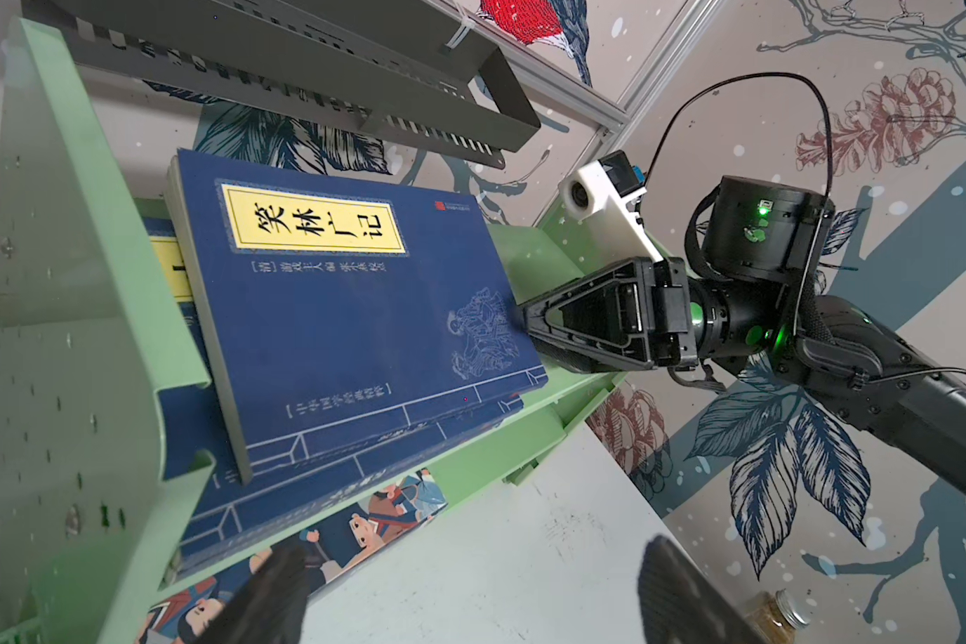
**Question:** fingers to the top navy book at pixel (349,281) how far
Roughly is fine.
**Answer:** 16 cm

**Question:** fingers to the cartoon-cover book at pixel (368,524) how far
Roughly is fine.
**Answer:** 28 cm

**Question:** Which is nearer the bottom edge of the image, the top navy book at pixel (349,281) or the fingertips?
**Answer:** the fingertips

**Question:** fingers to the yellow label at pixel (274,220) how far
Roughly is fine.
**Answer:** 17 cm

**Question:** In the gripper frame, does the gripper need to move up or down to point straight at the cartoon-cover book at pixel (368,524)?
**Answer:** down

